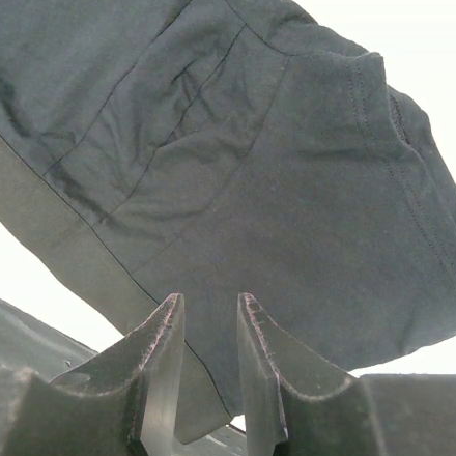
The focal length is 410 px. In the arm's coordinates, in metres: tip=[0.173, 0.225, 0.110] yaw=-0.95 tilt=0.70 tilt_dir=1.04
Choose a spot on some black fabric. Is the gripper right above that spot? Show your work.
Black fabric: at (237, 150)
Going straight down, the gripper lands at: (267, 246)
Offset right in the image ≈ -0.018 m
Offset up in the image ≈ 0.054 m
Image right, in the arm's axes = (cos(yaw), sin(yaw)) = (cos(-0.95), sin(-0.95)) = (0.582, -0.813)
Image up, in the arm's axes = (-sin(yaw), cos(yaw)) = (0.813, 0.582)
Move = offset right * image right + offset up * image up = -0.018 * (0.582, -0.813) + 0.054 * (0.813, 0.582) = (0.033, 0.046) m
New position = tip + move = (0.173, 0.225) + (0.033, 0.046) = (0.206, 0.271) m
Distance to move = sqrt(0.033^2 + 0.046^2) = 0.057 m
Lined up (within 0.02 m)? 0.057 >= 0.02, so no
